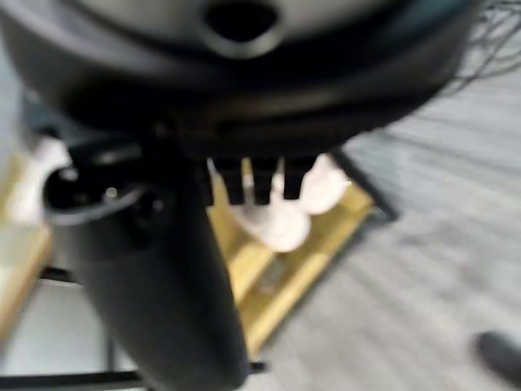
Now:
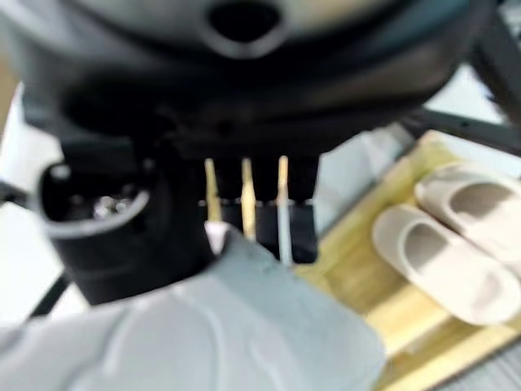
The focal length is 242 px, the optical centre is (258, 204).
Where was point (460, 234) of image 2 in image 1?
hidden
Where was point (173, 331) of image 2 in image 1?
out of view
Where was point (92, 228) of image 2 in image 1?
moved
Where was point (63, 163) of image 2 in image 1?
on the gripper
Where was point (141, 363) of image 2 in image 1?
out of view
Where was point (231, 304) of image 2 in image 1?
out of view
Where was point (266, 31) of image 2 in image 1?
on the gripper
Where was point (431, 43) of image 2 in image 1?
on the gripper
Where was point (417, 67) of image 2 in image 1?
on the gripper
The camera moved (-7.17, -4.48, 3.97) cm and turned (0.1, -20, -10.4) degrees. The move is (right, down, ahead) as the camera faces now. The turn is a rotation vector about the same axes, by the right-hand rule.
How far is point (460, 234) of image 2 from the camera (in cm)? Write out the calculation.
In image 1: hidden, so can't triangulate
Depth ≈ 34.4 cm
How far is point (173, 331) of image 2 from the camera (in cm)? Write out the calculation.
In image 1: out of view, so can't triangulate
Depth ≈ 6.0 cm
